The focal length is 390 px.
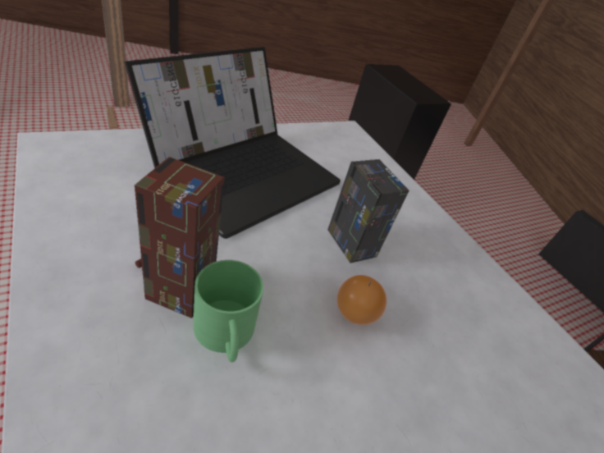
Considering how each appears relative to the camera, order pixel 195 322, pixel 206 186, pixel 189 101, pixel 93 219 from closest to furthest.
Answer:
pixel 206 186 < pixel 195 322 < pixel 93 219 < pixel 189 101

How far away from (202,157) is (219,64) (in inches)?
8.09

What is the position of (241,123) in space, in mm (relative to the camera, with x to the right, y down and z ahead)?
(-142, -242, 913)

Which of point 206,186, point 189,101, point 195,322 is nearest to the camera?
point 206,186

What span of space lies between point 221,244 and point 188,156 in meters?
0.250

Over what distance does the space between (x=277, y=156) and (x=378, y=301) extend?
46.9 centimetres

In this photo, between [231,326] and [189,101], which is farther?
[189,101]

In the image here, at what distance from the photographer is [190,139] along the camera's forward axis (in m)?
0.828

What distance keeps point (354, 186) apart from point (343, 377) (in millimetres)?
311

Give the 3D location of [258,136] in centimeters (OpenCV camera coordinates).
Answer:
(-10.6, -22.2, 95.7)

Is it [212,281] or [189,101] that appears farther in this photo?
[189,101]

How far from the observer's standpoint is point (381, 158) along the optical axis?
1043 millimetres

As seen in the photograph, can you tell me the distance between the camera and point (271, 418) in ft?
1.621

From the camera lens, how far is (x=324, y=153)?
1000 millimetres

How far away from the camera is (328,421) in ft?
1.660

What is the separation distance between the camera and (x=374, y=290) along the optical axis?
59.3 cm

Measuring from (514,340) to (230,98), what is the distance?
0.747 meters

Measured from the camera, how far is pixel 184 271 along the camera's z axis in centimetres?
50.9

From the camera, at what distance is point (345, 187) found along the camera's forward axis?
70.2 cm

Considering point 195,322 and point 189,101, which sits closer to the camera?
point 195,322

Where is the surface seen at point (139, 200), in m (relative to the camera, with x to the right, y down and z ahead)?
(-0.190, -0.030, 0.453)

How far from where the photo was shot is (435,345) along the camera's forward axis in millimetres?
629

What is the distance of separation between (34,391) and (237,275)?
27.3 centimetres
